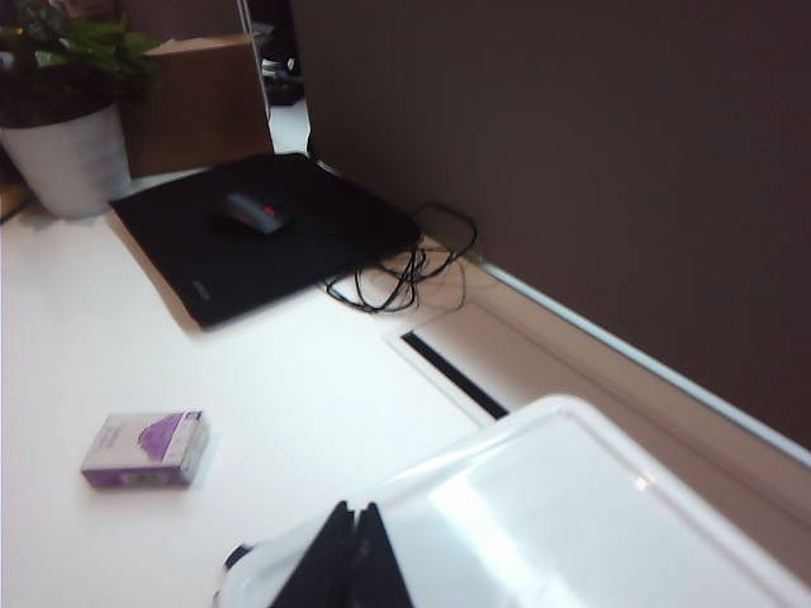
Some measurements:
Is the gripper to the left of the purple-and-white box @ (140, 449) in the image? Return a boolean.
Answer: False
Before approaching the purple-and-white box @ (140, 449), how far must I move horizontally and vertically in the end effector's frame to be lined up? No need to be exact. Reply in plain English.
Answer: Shift 20 centimetres to the left and 23 centimetres down.
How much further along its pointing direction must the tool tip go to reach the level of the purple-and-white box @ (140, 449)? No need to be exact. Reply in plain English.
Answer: Approx. 24 centimetres.
